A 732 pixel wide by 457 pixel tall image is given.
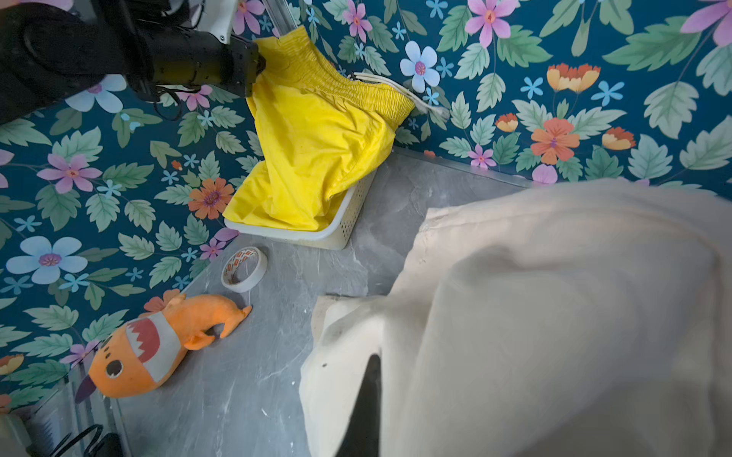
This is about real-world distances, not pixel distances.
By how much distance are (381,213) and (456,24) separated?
1.085ft

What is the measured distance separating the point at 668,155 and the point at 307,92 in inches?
21.06

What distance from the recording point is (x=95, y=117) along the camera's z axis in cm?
45.0

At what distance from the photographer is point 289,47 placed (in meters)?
0.42

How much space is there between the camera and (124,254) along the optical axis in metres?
0.54

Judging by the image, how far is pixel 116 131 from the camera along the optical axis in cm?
47.5

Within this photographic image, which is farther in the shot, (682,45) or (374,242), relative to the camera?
(374,242)

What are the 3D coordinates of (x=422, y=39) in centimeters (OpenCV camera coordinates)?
(6.9, -30.0, 45.2)

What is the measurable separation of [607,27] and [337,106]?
0.37 metres

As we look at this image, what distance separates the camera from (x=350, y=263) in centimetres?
49.3

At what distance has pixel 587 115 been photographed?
377mm

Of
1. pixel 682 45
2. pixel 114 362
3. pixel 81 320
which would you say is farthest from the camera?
pixel 81 320

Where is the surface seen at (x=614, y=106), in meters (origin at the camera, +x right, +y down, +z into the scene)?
(0.317, -0.147, 0.350)

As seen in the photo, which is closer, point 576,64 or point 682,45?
point 682,45

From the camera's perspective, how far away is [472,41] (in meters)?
0.41

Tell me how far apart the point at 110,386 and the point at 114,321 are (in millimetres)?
253

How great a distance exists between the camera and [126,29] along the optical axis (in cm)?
24.5

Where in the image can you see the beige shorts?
[555, 316]
